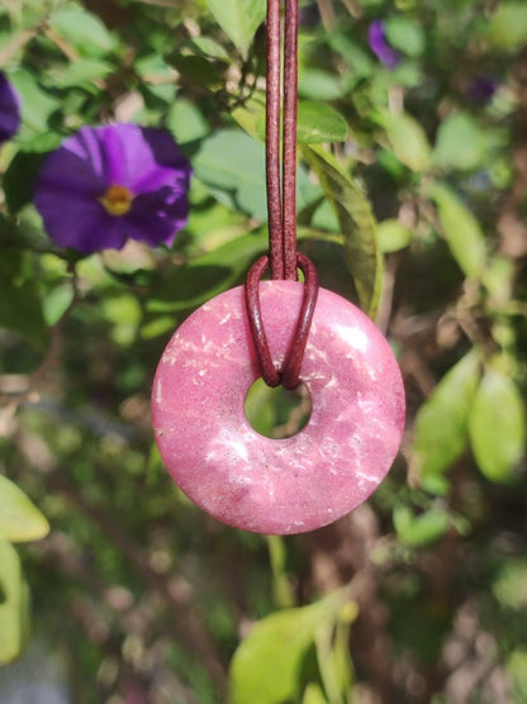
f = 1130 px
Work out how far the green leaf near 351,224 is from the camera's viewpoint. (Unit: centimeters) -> about 20.2 cm
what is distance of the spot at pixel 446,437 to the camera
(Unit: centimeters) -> about 29.3 cm
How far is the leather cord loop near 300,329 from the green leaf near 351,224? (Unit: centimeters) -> about 3.3 cm
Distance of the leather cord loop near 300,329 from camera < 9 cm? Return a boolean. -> false
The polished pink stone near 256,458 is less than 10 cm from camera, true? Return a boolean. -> false
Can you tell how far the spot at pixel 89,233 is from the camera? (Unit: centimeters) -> about 24.2 cm
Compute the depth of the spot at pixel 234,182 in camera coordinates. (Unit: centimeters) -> about 23.8 cm
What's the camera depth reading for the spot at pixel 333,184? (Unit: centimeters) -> about 19.9 cm
